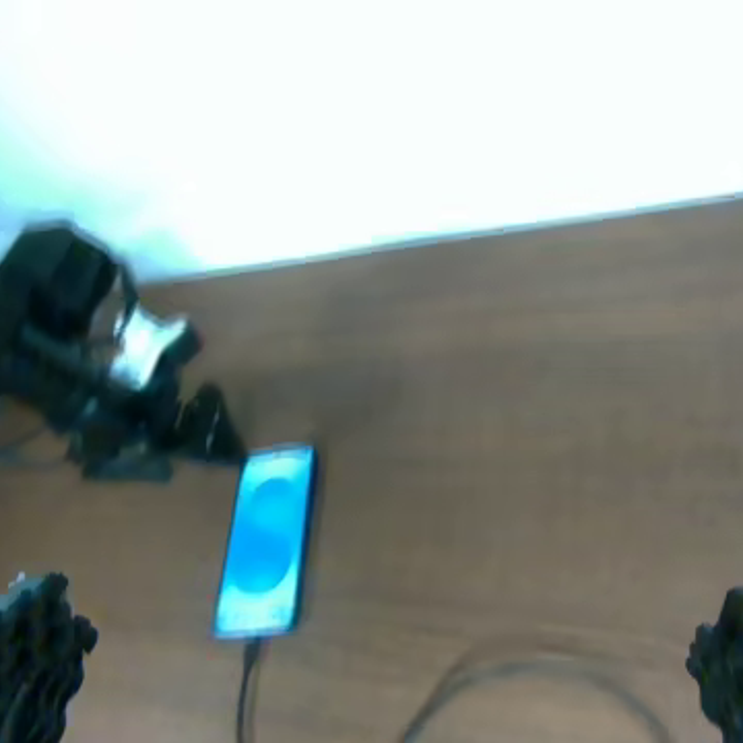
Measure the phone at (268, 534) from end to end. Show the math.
Physical size ≈ 16.4 cm
Edges: (254, 636), (281, 446)
Size in pixels = sqrt((281 - 254)^2 + (636 - 446)^2) = 192 px
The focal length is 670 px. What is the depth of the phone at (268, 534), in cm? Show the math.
Distance = focal length * physical size / size in pixels = 670 * 16.4 / 192 = 57.2 cm
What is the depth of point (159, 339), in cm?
54.5
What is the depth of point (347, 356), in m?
0.66
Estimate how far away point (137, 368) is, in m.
0.52
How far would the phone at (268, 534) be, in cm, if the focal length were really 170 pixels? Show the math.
Distance = focal length * physical size / size in pixels = 170 * 16.4 / 192 = 14.5 cm
